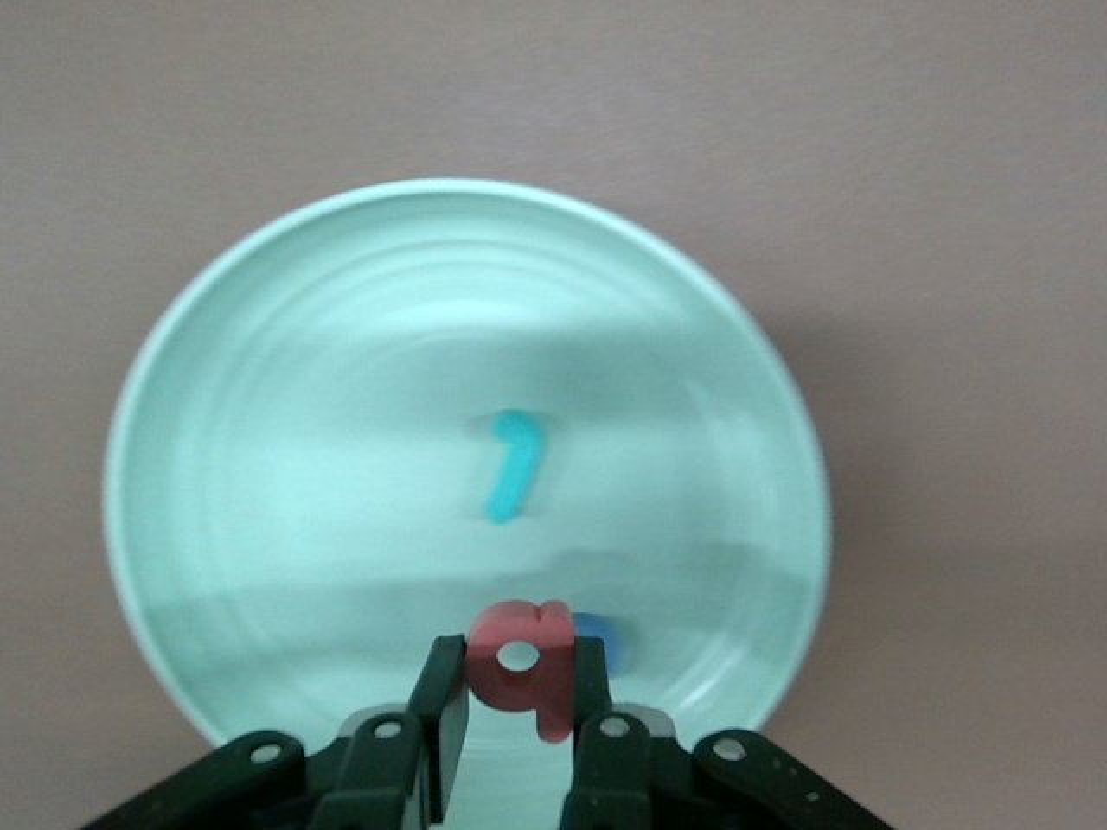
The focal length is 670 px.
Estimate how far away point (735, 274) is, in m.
0.19
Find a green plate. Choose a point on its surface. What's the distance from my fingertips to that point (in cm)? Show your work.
Where the fingertips would meet: at (516, 676), depth ~ 16.4 cm
Green plate: at (260, 450), depth ~ 19.7 cm
Forward = object depth - fingertip depth = 19.7 - 16.4 = 3.3 cm
Right of the fingertips ~ -7.8 cm
Down from the fingertips ~ -5.4 cm
Distance = sqrt(forward**2 + right**2 + down**2) = sqrt(3.3**2 + (-7.8)**2 + (-5.4)**2) = 10.0 cm
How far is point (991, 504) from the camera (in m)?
0.20
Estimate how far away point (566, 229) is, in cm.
17.0
